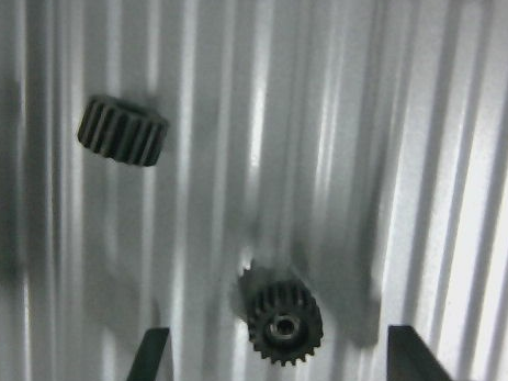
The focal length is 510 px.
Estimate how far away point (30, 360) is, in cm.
15.5
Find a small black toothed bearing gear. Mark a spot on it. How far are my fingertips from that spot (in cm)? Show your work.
Where the fingertips would meet: at (277, 350), depth ~ 16.0 cm
Small black toothed bearing gear: at (285, 326), depth ~ 15.0 cm
Forward = object depth - fingertip depth = 15.0 - 16.0 = -1.0 cm
Right of the fingertips ~ 0.2 cm
Down from the fingertips ~ -1.1 cm
Total distance = sqrt(forward**2 + right**2 + down**2) = sqrt((-1.0)**2 + 0.2**2 + (-1.1)**2) = 1.5 cm
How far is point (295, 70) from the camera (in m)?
0.142
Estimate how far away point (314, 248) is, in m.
0.152
